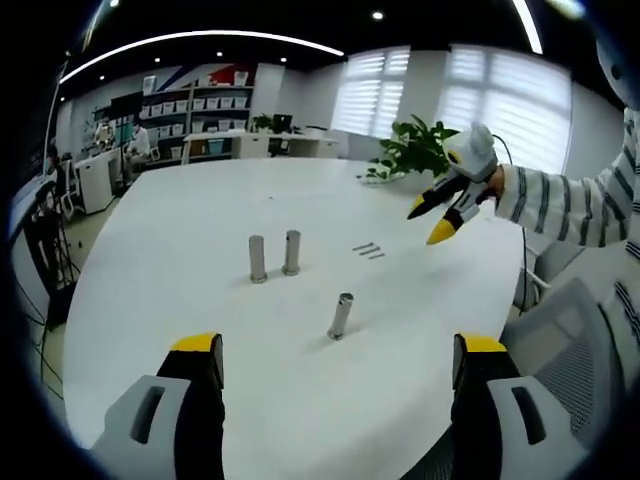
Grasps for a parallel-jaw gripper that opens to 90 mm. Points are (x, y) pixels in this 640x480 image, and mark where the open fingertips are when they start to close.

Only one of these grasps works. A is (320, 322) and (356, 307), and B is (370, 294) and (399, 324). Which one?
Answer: A

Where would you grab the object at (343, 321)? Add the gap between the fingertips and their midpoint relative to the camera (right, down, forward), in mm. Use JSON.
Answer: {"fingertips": [[317, 327], [361, 307]], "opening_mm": 60, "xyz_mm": [7, 75, 213]}

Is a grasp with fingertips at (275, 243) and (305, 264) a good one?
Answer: Yes

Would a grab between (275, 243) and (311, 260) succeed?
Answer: Yes

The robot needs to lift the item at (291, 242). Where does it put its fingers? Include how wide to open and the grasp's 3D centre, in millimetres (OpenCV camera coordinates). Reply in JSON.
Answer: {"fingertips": [[278, 251], [305, 253]], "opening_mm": 39, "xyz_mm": [-59, 10, 293]}

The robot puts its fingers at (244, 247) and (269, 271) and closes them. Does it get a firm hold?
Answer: Yes

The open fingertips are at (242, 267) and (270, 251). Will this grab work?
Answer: Yes

